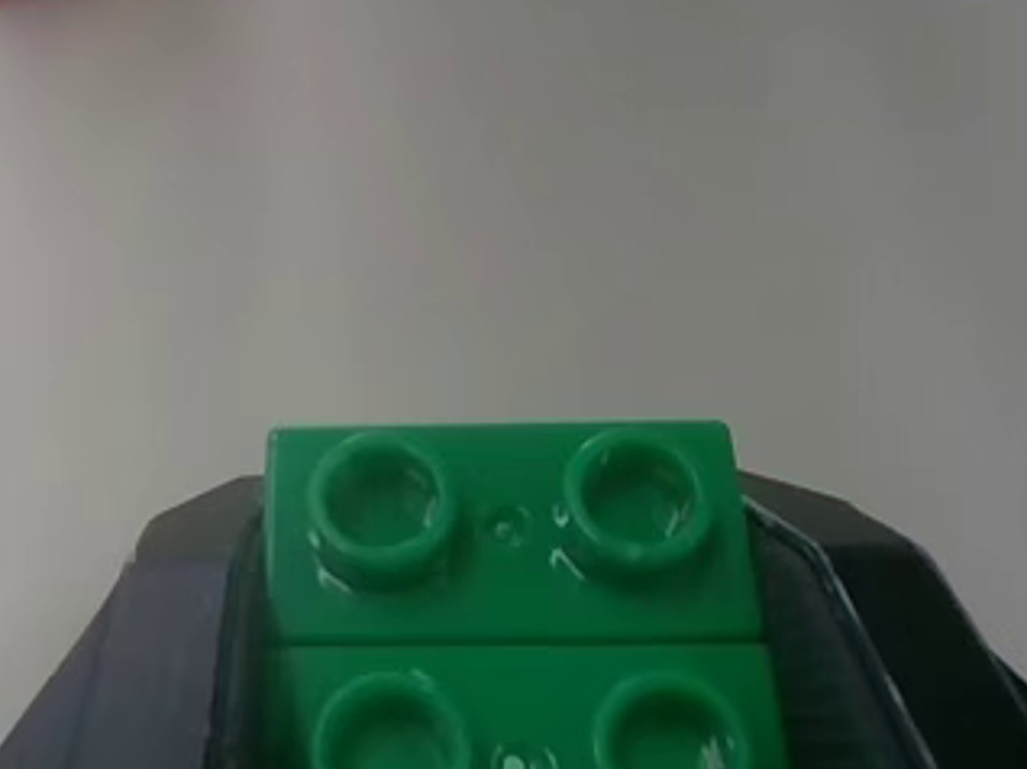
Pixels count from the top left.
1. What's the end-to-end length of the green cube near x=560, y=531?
1.2 inches
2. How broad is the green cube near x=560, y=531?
0.6 inches
